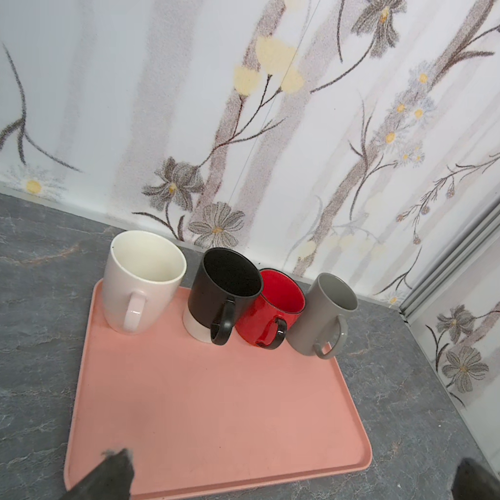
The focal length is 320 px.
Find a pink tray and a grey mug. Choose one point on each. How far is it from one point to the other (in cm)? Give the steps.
Pink tray: at (230, 417), depth ~ 39.9 cm
Grey mug: at (321, 327), depth ~ 50.8 cm
Offset across the image ~ 15.2 cm
Depth offset = 50.8 - 39.9 = 10.9 cm
Distance = sqrt(offset across the image**2 + depth offset**2) = sqrt(15.2**2 + 10.9**2) = 18.7 cm
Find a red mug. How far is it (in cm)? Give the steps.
Pixel: (272, 315)
Edge pixels: (257, 345), (288, 276)
Apparent size = sqrt((288 - 257)**2 + (345 - 276)**2) = 76 px
True size ~ 11.4 cm
Distance from the camera = focal length * true size / apparent size = 320 * 11.4 / 76 = 48.0 cm
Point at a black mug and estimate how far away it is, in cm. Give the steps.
Pixel: (214, 288)
Edge pixels: (207, 341), (239, 253)
Apparent size = sqrt((239 - 207)**2 + (341 - 253)**2) = 94 px
True size ~ 12.3 cm
Distance from the camera = focal length * true size / apparent size = 320 * 12.3 / 94 = 41.9 cm
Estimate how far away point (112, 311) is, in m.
0.369
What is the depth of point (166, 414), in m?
0.361
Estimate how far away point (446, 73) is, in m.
0.563
